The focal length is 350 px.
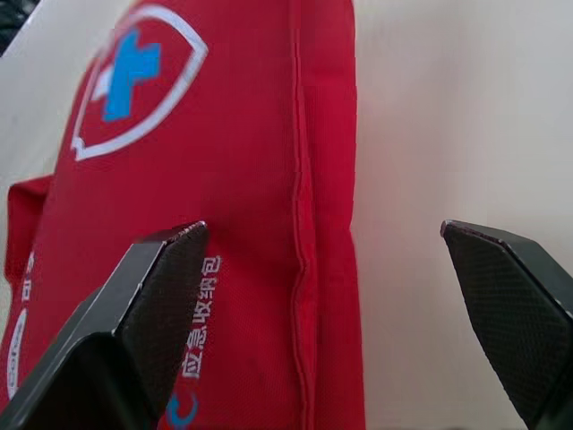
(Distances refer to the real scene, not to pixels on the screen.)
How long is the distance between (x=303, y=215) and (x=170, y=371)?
0.159ft

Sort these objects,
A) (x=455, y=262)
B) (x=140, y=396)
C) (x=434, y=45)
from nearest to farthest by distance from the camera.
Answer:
(x=140, y=396) → (x=455, y=262) → (x=434, y=45)

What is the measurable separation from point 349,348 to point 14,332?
0.140 m

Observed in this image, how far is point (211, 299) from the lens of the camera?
9.4 cm

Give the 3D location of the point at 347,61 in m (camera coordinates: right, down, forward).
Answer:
(0.019, -0.048, 0.108)

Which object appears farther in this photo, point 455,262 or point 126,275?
point 455,262

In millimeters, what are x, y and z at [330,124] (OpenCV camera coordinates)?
(13, -27, 104)

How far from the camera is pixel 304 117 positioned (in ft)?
0.333

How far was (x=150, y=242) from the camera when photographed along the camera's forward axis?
0.249ft

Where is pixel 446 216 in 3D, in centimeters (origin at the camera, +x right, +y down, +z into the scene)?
(5.2, 0.1, 11.1)

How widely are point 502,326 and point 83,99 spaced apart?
0.582ft

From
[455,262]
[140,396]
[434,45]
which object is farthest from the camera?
[434,45]

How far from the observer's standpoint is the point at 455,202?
0.112 meters

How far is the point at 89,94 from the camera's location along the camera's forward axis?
5.86 inches

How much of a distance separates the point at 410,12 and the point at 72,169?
0.158 m

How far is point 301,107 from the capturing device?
10.2 cm

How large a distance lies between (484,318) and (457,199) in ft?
0.144

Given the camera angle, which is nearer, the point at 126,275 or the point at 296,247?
the point at 126,275

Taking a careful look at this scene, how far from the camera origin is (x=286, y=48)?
10.5 centimetres

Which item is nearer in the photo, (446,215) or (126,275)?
(126,275)

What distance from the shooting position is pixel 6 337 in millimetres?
146

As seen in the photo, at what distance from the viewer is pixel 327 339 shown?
0.288ft
